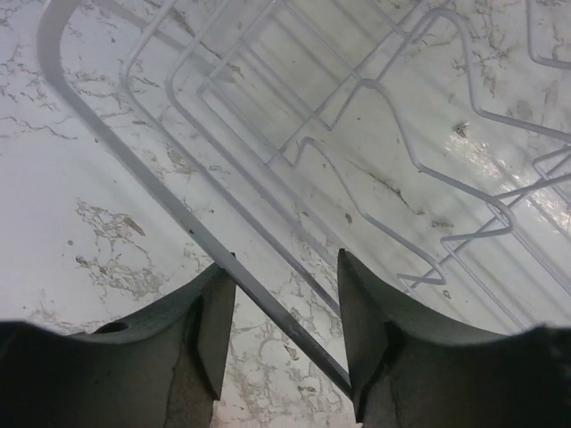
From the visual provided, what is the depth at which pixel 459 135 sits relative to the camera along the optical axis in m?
0.205

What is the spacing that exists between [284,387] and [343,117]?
0.639 ft

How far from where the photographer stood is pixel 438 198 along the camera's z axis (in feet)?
0.699

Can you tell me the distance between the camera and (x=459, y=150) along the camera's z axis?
206mm

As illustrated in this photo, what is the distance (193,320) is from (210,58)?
197 millimetres

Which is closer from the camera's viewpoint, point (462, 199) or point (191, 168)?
point (462, 199)

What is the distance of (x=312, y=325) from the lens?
0.797ft

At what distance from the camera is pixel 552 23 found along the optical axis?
0.615ft

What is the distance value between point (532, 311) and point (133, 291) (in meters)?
0.276

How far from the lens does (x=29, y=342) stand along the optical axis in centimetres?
3.7

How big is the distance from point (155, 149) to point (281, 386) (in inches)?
7.65

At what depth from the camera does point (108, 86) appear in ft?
0.814

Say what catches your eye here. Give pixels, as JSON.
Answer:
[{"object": "dish rack", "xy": [190, 230]}]

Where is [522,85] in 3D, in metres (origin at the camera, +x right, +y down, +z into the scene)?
(0.130, -0.073, 0.195)

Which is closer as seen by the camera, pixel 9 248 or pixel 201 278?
pixel 201 278

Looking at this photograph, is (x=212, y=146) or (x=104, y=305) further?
(x=104, y=305)

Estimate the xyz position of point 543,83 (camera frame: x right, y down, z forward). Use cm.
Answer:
(14.1, -7.3, 19.2)

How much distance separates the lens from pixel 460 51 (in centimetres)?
19.9
